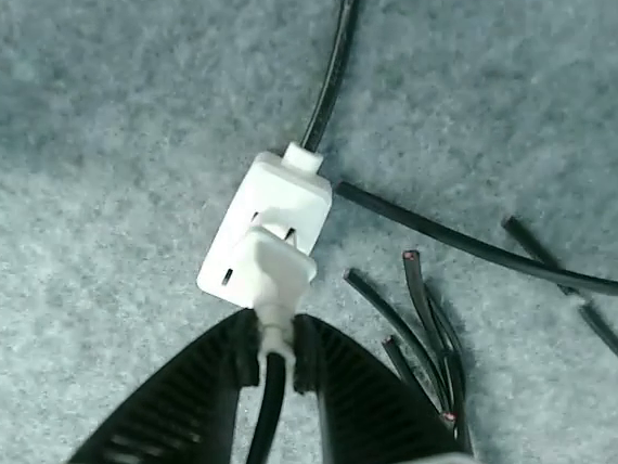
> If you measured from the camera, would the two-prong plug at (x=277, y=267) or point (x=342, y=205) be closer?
It looks like the two-prong plug at (x=277, y=267) is nearer.
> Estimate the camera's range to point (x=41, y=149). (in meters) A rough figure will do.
It's about 0.16 meters away.
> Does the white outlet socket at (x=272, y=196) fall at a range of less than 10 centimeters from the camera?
nope
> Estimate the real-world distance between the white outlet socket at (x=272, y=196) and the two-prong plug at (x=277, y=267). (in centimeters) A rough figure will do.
Looks like 3 centimeters.
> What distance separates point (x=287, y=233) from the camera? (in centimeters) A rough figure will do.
It's about 15 centimeters away.
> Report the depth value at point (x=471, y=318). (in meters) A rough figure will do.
Roughly 0.19 meters from the viewpoint.
